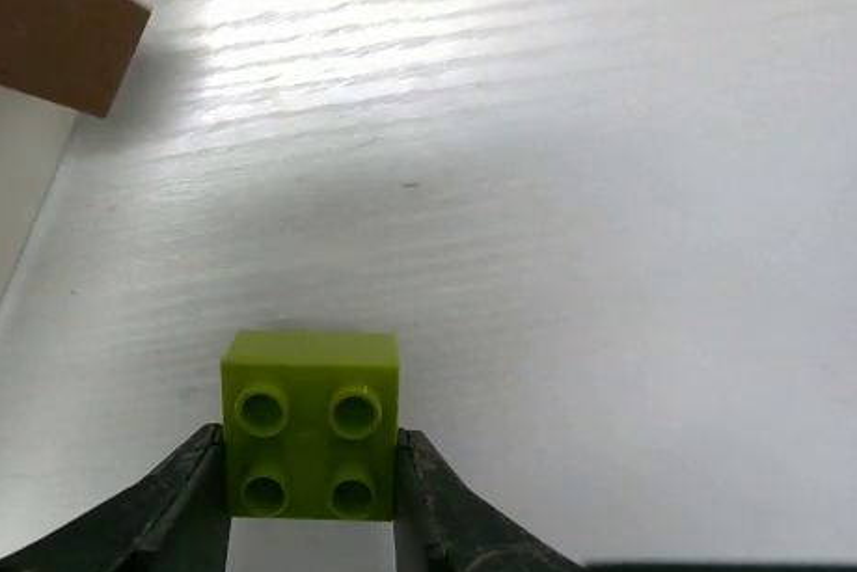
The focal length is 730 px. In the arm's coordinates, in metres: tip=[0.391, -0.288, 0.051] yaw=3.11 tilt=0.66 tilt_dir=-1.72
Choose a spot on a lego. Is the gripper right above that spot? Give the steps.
Lego: pixel (310, 397)
Going straight down, the gripper lands at: (313, 445)
Gap right in the picture ~ -0.001 m
Gap up in the picture ~ 0.014 m
Picture right, in the arm's axes = (cos(yaw), sin(yaw)) = (cos(3.11), sin(3.11)) = (-1.000, 0.032)
Picture up, in the arm's axes = (-sin(yaw), cos(yaw)) = (-0.032, -1.000)
Move = gap right * picture right + gap up * picture up = -0.001 * (-1.000, 0.032) + 0.014 * (-0.032, -1.000) = (0.001, -0.014) m
New position = tip + move = (0.391, -0.288) + (0.001, -0.014) = (0.392, -0.302) m
Distance to move = sqrt(0.001**2 + (-0.014)**2) = 0.014 m
Lined up (within 0.02 m)? 0.014 < 0.02, so yes
